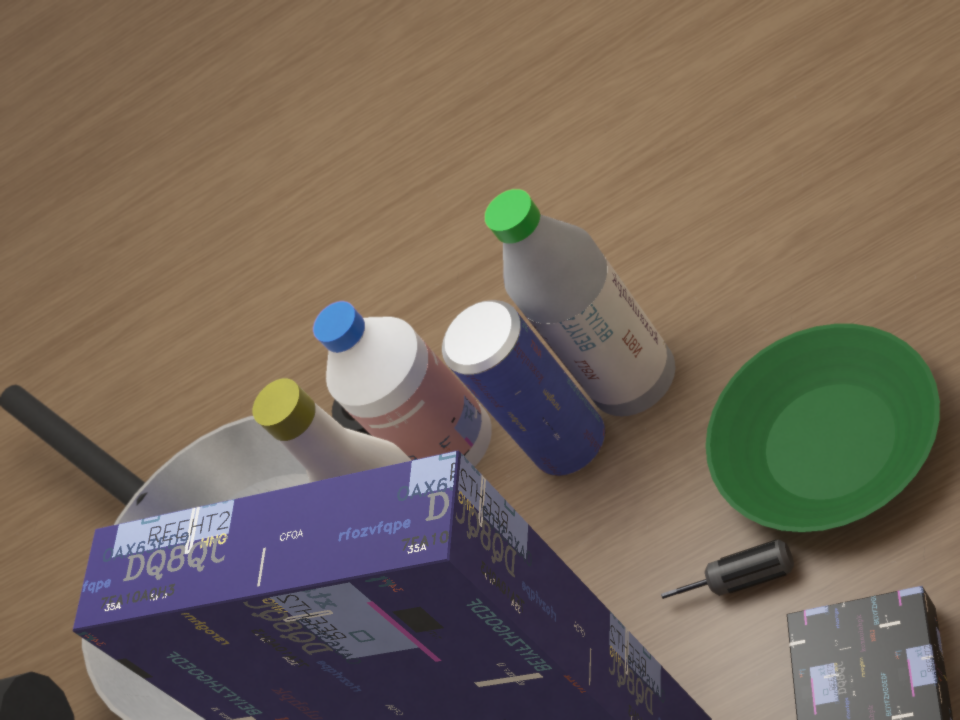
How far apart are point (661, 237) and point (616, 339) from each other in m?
0.153

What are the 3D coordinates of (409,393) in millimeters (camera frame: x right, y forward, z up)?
(-45, 1070, -21)

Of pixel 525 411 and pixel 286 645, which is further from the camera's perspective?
pixel 525 411

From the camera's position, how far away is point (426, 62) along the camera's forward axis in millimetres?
1403

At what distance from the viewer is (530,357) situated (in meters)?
1.014

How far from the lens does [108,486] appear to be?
4.028ft

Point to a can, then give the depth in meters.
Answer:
[523,387], 1.019 meters

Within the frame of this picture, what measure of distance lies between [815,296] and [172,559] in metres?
0.487

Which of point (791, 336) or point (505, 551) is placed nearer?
point (505, 551)

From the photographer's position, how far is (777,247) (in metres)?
1.117

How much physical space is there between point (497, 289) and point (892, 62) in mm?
318

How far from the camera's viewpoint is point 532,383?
1021 mm

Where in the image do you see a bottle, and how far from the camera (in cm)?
(580, 307), 101.2 cm

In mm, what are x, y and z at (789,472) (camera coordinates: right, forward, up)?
(186, 1012, -68)

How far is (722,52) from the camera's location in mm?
1243

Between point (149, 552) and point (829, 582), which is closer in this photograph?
point (149, 552)

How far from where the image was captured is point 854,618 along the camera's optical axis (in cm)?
91.2

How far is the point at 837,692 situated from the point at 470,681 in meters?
0.217

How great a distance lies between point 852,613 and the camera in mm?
915
